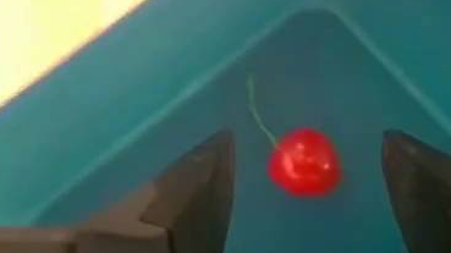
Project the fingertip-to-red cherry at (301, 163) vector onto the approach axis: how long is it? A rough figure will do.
Still 0.04 m.
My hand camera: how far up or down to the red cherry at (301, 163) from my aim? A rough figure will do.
0.03 m down.
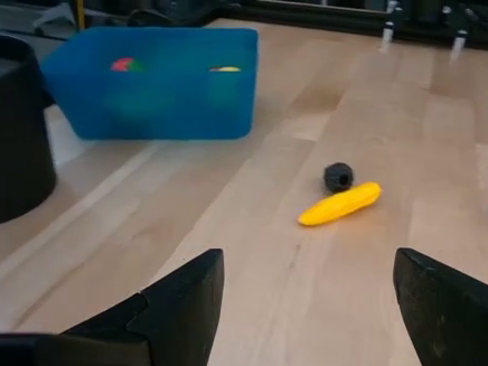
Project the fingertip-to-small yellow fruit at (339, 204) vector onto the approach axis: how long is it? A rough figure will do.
Still 0.14 m.
